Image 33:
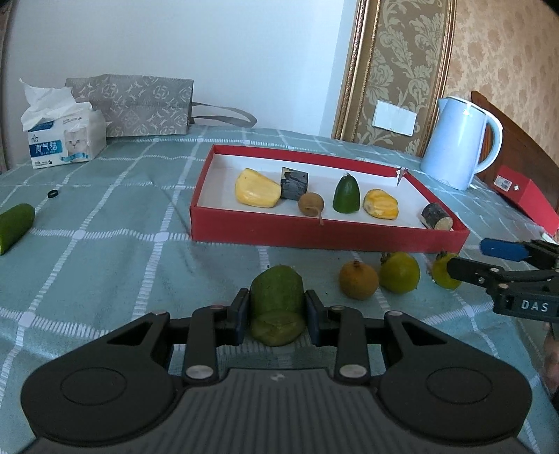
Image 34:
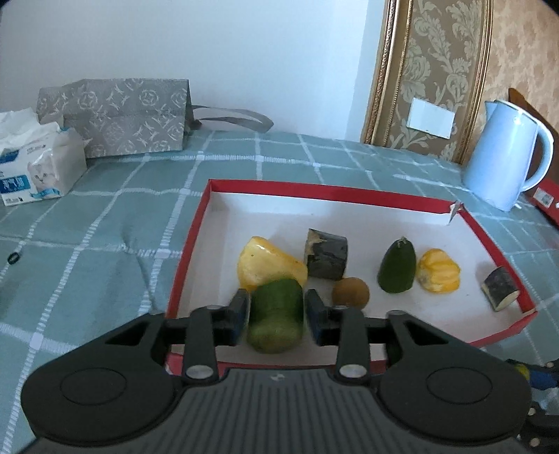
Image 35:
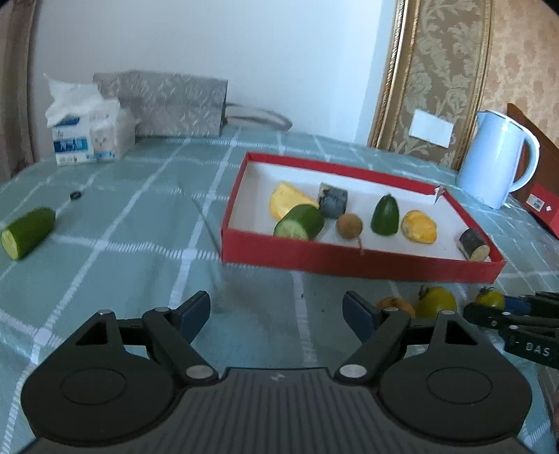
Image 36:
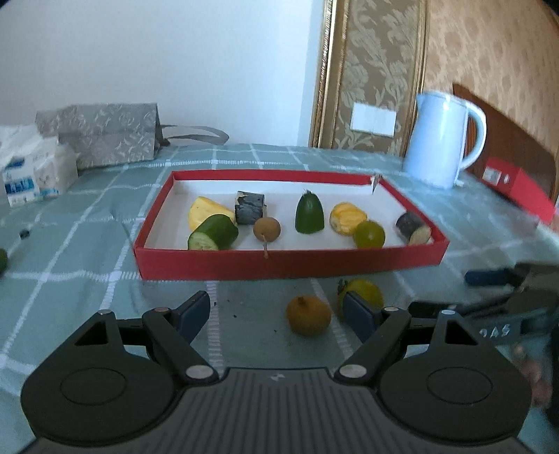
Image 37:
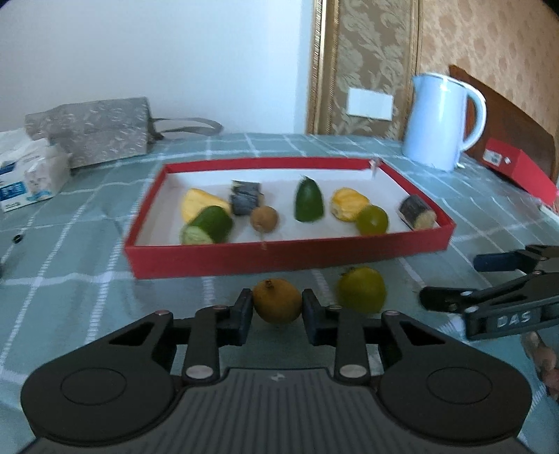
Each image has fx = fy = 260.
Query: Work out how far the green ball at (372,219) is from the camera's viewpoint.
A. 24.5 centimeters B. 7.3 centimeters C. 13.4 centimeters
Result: A
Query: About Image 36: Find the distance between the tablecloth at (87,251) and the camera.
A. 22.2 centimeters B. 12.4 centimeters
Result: A
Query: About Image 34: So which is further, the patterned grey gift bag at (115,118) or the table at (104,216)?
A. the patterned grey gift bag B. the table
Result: A
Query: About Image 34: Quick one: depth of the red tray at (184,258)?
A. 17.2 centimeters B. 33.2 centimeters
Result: A
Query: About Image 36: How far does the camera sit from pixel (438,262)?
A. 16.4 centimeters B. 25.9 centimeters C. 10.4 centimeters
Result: B
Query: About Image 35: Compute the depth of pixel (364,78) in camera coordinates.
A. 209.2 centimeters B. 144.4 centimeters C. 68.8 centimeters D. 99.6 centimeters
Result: C
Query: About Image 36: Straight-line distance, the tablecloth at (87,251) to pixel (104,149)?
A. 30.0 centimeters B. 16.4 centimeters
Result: A
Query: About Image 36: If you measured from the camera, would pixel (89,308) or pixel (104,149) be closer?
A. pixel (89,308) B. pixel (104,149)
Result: A
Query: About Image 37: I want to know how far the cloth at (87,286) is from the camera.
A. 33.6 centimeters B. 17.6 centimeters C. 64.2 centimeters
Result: B
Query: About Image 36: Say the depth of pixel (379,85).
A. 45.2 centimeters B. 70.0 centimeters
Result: B
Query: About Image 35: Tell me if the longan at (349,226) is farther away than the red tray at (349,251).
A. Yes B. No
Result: A
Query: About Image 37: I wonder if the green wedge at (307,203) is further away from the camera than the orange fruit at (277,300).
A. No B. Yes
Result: B
